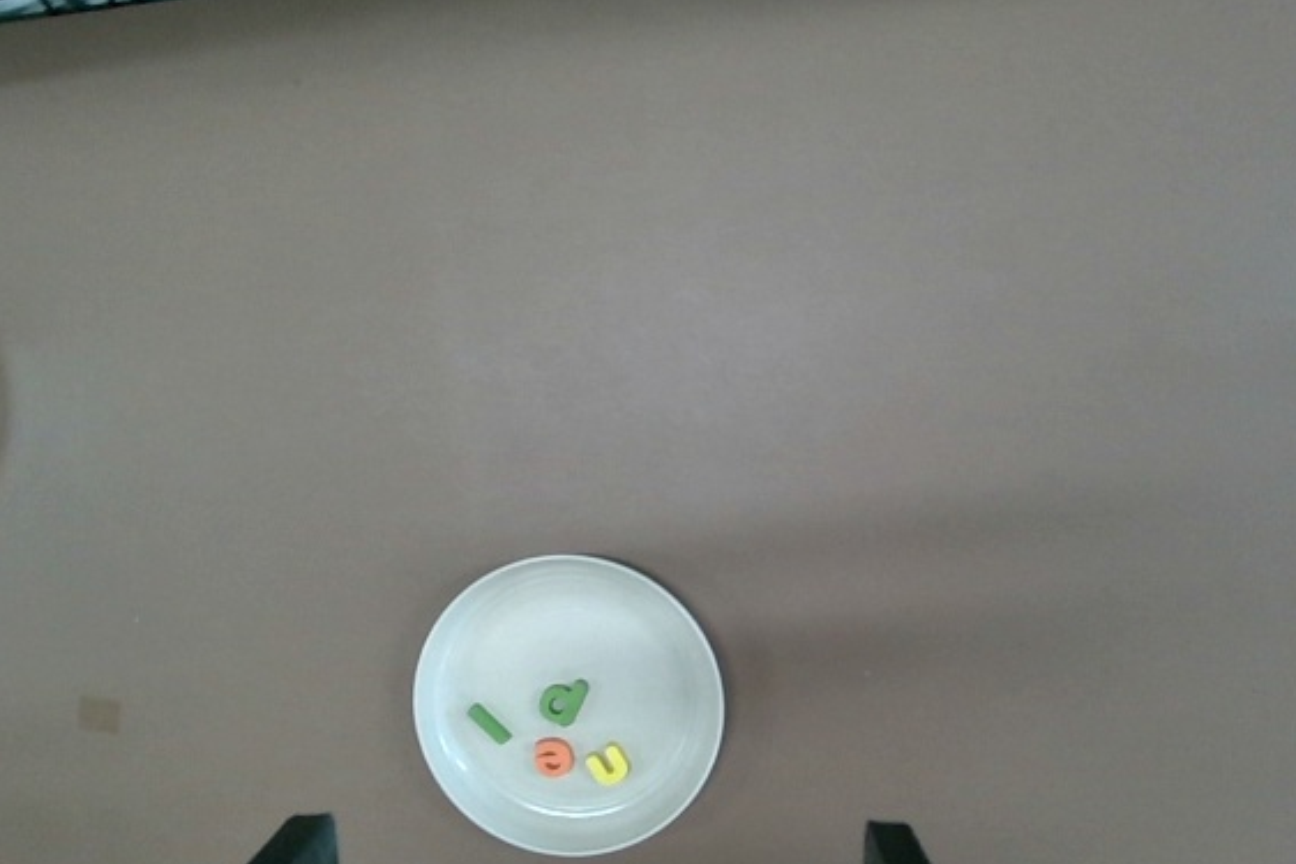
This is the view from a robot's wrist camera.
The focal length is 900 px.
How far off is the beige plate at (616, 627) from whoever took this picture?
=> Approximately 582 mm
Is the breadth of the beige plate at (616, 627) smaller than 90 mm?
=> No
